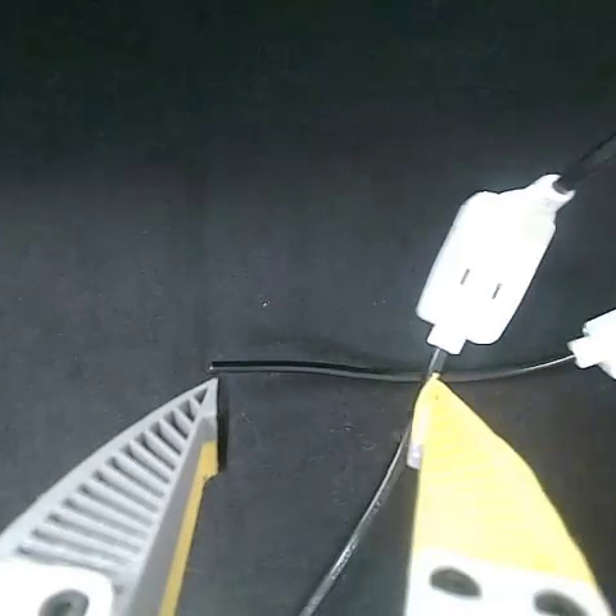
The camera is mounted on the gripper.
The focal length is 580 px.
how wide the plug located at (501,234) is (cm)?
3.0
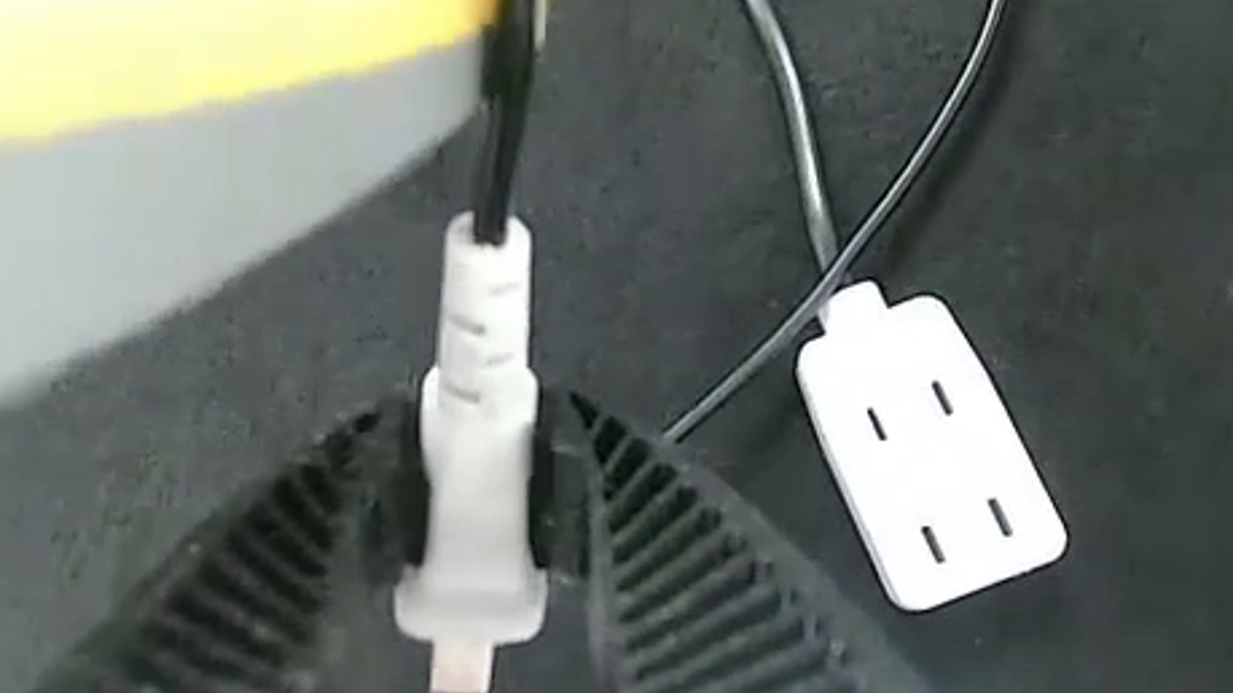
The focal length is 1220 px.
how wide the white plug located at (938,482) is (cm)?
3.0
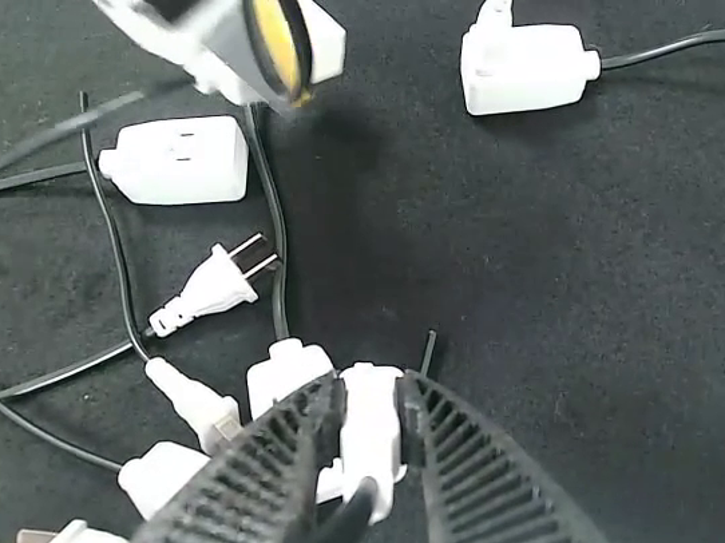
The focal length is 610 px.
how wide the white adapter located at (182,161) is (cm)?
3.4
